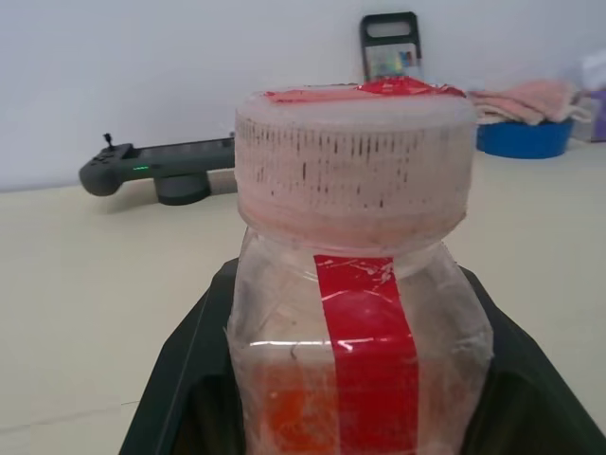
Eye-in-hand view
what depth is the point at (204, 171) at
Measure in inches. 17 inches
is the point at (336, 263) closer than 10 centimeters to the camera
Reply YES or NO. YES
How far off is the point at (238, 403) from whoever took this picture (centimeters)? 6 centimeters
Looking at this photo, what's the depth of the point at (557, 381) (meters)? 0.06 meters
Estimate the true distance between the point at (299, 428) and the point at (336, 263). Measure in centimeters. 3 centimeters
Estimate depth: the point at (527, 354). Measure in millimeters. 65 millimeters
